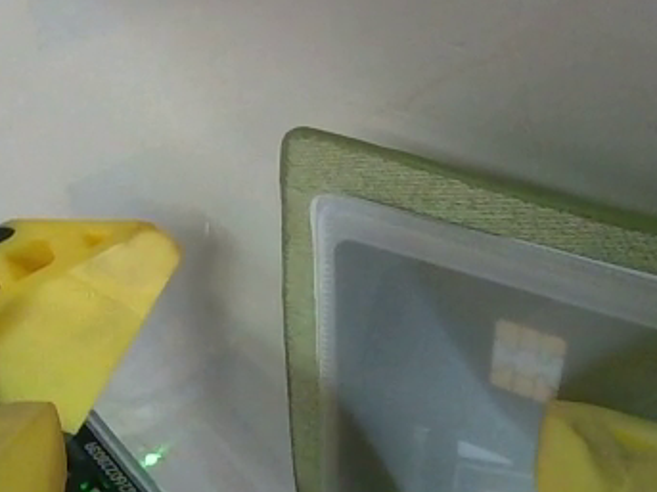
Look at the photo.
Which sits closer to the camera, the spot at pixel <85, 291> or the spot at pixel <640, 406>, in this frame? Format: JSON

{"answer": "spot at pixel <640, 406>"}

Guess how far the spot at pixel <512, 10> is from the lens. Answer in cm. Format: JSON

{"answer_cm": 10.2}

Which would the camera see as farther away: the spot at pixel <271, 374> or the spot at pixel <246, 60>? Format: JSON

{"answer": "spot at pixel <271, 374>"}

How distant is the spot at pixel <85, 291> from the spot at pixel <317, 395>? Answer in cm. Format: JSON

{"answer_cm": 7.1}

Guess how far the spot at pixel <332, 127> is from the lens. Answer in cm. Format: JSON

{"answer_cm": 14.2}

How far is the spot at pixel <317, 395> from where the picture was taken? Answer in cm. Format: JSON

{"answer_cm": 12.8}

